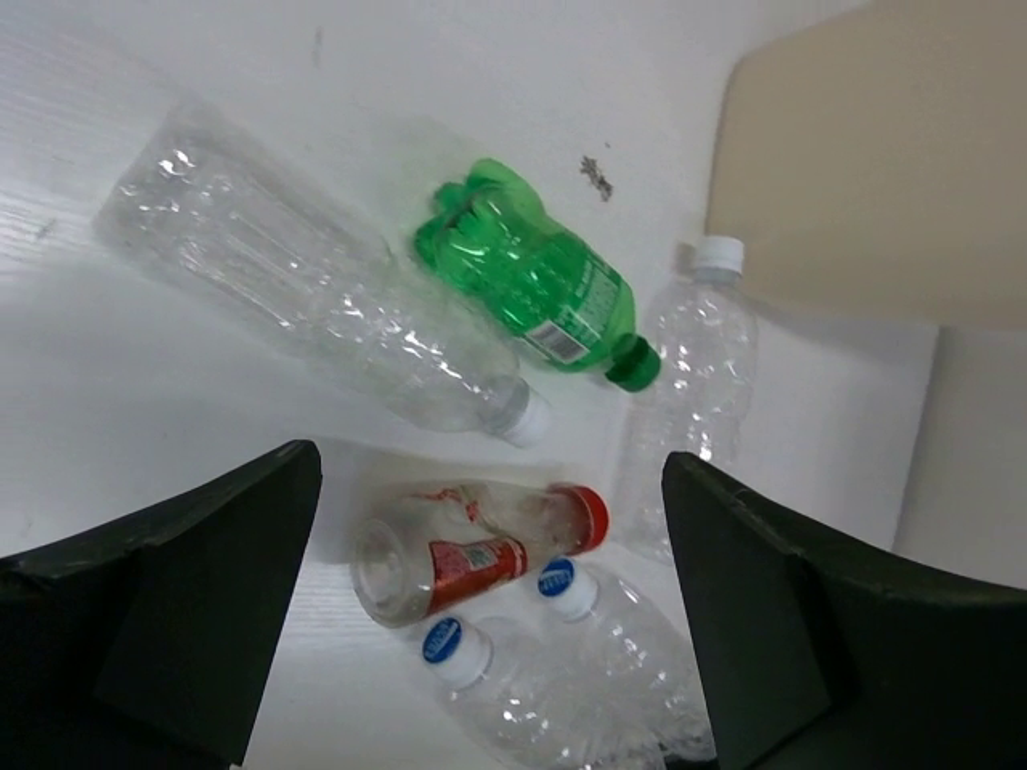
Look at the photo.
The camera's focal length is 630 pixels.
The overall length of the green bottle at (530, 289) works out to 159 millimeters.
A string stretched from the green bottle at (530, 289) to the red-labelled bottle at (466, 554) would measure 125 millimeters.
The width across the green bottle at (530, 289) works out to 56 millimeters.
